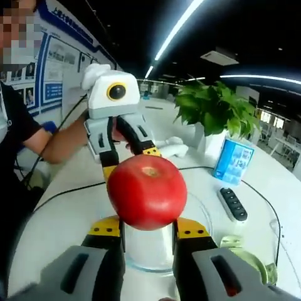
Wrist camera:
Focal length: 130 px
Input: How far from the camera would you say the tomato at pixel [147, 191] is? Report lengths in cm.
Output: 8.5
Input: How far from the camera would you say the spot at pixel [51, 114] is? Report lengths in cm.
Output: 159.3
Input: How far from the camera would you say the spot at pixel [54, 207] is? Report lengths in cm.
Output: 20.9
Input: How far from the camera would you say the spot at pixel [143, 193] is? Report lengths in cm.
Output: 8.5
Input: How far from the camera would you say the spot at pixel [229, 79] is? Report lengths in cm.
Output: 430.4
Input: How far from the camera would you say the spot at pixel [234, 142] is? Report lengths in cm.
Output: 32.4
